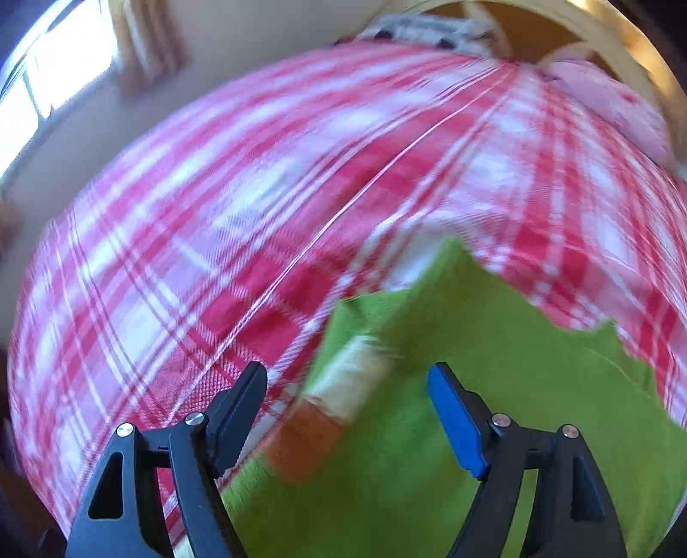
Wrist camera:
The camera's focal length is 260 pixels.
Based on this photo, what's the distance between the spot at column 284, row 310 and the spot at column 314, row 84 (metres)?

0.535 m.

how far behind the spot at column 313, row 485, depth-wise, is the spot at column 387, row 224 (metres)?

0.089 m.

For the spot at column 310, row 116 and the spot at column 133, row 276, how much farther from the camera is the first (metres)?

0.111 m.

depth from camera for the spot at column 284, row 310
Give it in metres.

0.177 m.

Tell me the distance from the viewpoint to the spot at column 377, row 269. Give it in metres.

0.184 m.

